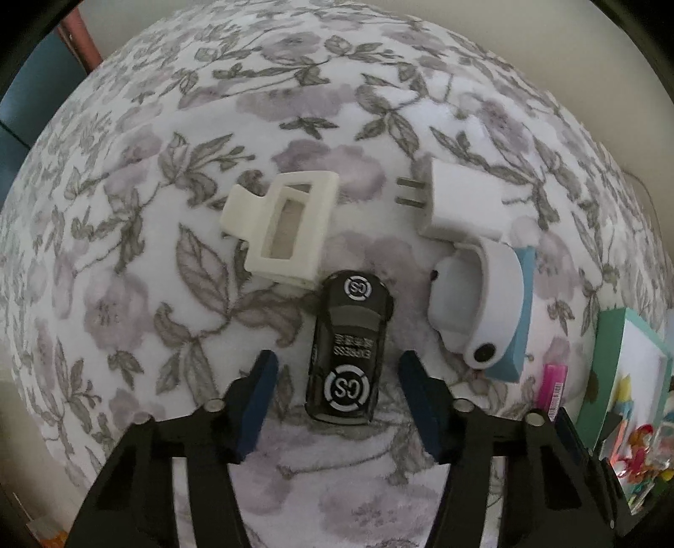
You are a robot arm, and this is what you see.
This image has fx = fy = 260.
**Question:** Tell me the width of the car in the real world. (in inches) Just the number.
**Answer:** 1.2

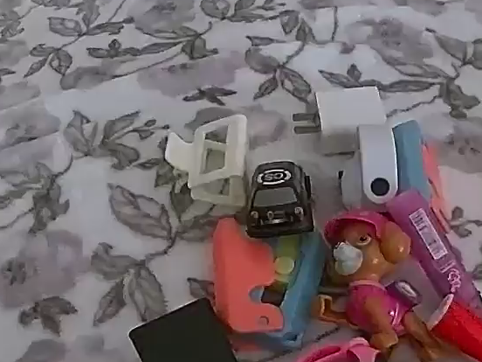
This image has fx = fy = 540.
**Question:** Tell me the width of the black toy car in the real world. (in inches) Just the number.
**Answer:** 1.3

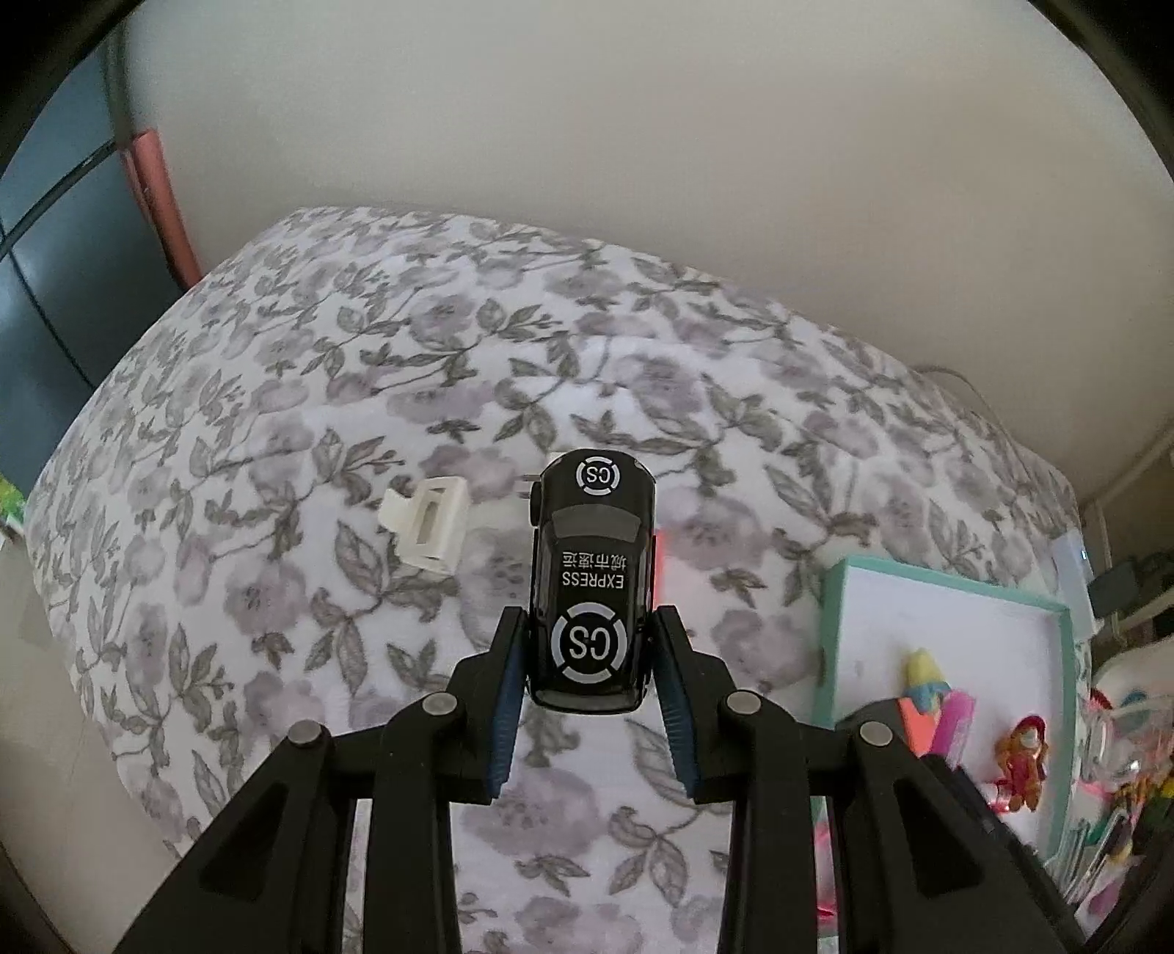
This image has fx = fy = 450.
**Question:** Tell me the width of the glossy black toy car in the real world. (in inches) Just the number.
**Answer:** 1.2

